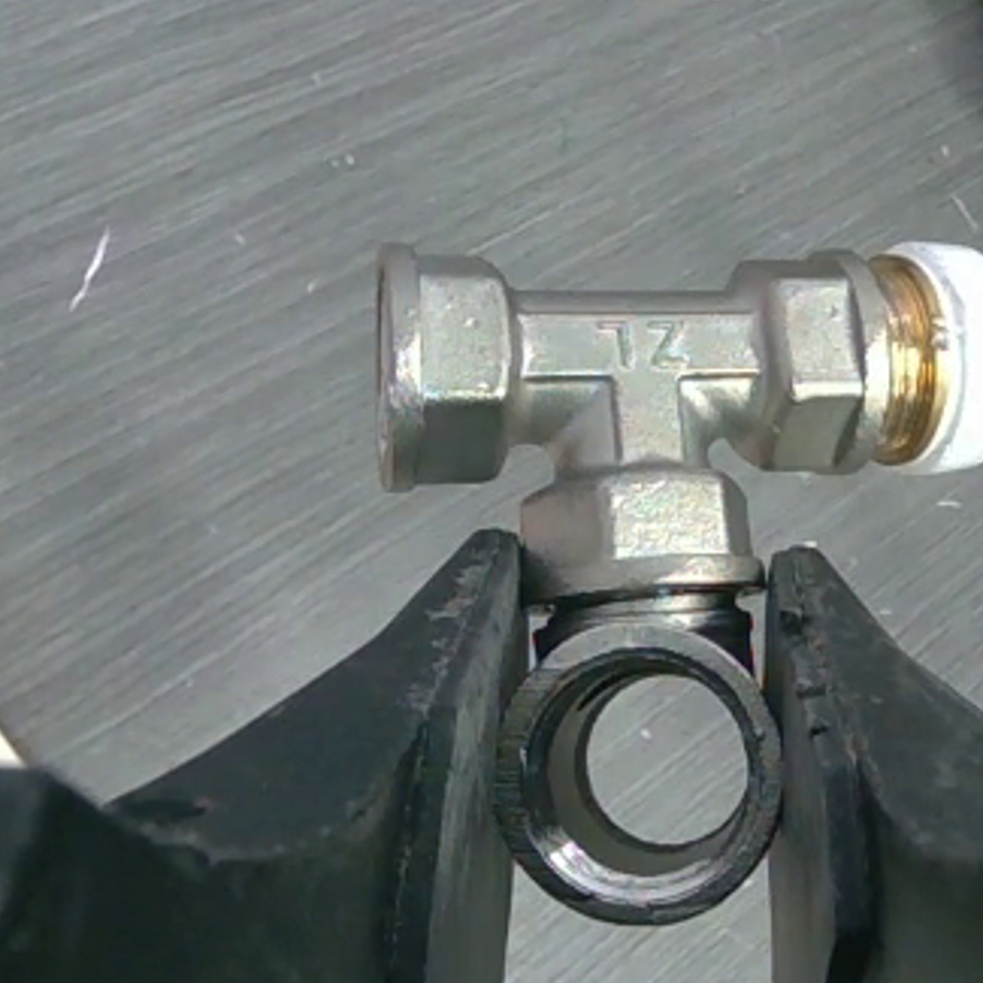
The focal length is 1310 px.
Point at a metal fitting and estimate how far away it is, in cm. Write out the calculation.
Pixel: (778, 364)
Edge pixels: (652, 921), (661, 295)
Span in pixels = sqrt((661 - 652)^2 + (921 - 295)^2) = 626 px
Real span: about 6.2 cm
Depth = focal length * real span / span in pixels = 1310 * 6.2 / 626 = 13.0 cm
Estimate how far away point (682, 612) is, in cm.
12.8
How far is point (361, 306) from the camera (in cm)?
39.6
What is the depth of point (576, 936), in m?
0.390
